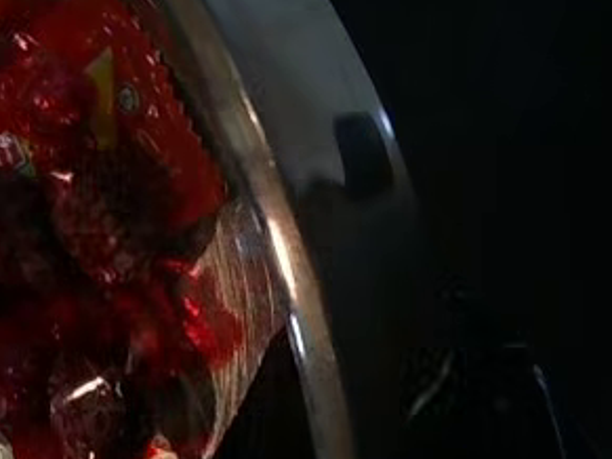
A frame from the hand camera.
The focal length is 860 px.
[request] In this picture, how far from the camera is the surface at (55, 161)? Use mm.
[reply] 140
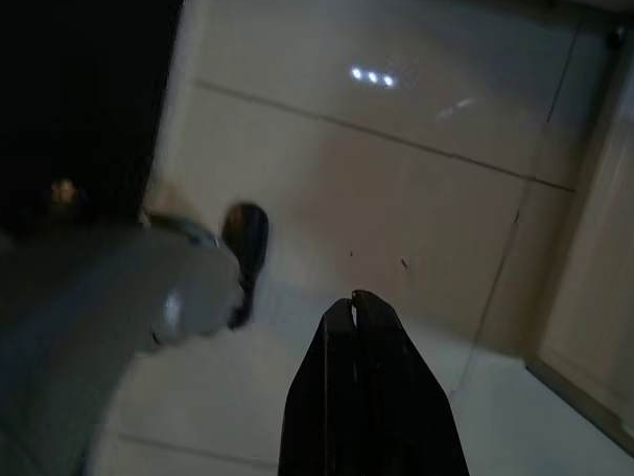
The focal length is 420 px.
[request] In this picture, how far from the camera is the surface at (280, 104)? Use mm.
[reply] 619
